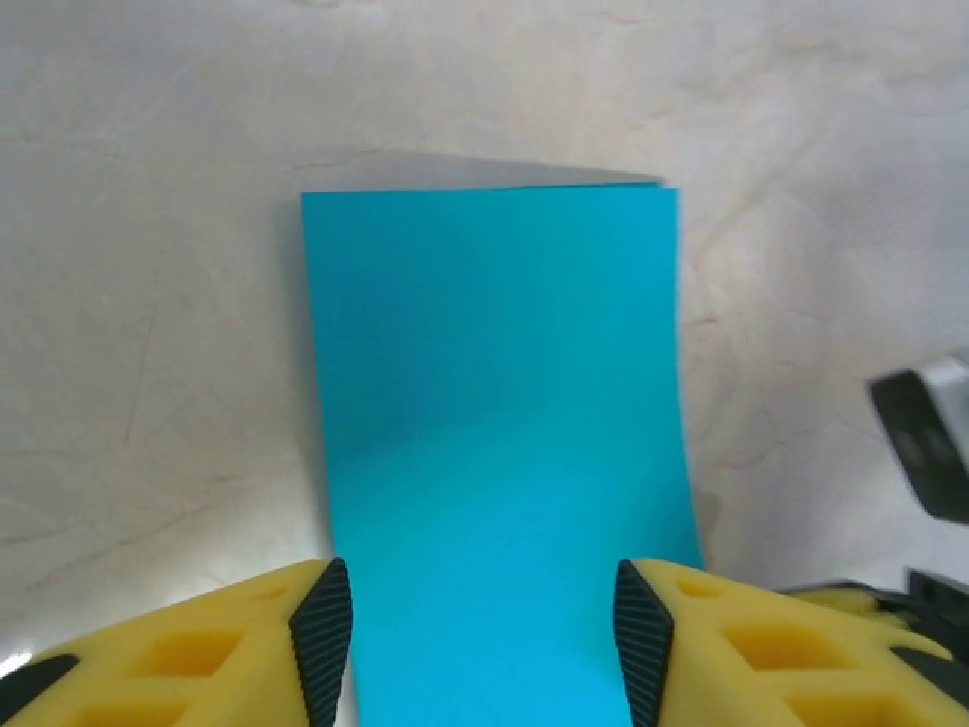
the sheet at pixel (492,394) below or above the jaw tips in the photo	above
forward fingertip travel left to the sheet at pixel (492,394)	48 millimetres
